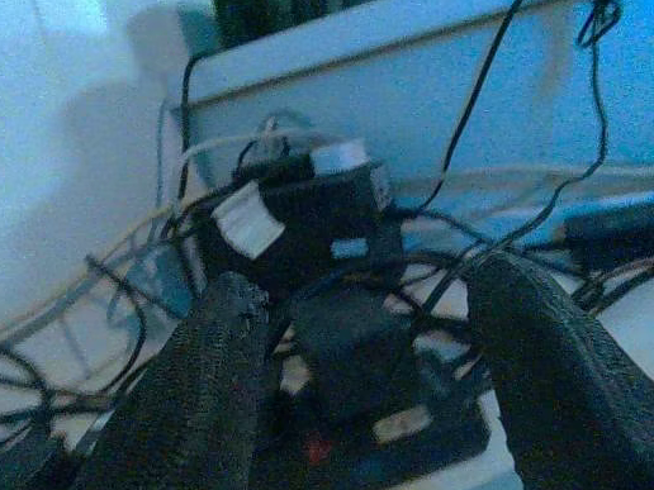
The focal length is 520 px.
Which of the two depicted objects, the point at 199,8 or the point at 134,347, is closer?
the point at 134,347

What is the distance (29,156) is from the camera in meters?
0.377

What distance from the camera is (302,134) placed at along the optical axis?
0.473 meters

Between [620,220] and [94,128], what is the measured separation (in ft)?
1.357

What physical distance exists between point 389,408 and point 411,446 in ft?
0.057

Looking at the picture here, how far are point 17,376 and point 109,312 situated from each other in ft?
0.309

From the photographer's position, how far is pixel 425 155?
1.453 ft

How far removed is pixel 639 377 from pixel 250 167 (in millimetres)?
378

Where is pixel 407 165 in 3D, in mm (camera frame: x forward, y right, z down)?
(452, 71, -69)

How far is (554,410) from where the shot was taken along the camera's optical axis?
70mm

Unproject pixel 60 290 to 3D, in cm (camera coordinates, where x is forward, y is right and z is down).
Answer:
(37.8, -19.5, 3.4)

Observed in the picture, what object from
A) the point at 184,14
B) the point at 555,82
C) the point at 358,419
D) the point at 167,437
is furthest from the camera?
the point at 184,14

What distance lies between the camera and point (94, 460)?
6.2cm

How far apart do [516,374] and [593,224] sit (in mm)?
342

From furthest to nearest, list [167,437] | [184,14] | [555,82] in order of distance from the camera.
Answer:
[184,14]
[555,82]
[167,437]

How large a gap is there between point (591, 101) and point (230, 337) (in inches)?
15.13

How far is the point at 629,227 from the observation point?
0.360 metres

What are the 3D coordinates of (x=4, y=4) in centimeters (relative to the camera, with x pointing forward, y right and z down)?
(38.2, -23.5, -17.5)

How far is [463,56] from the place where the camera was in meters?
0.405

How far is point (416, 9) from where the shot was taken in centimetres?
40.2

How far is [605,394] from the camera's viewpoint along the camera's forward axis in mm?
63

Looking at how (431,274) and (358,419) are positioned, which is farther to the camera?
(431,274)

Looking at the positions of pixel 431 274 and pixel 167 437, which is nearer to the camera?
pixel 167 437
